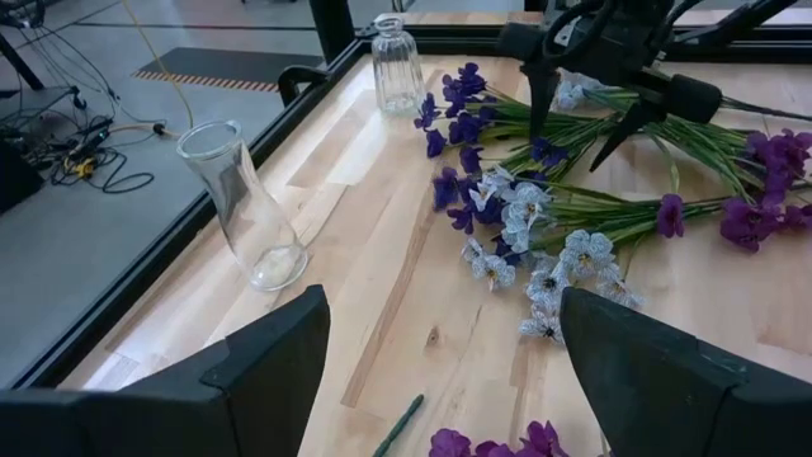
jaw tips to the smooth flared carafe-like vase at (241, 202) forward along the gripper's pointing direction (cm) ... 20
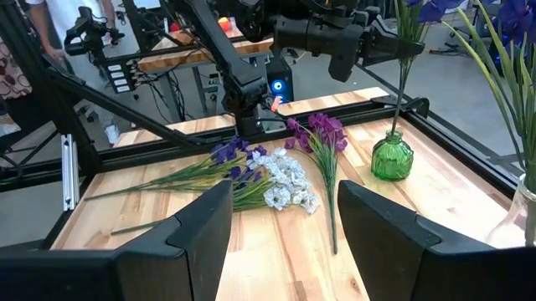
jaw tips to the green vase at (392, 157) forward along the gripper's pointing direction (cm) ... 33
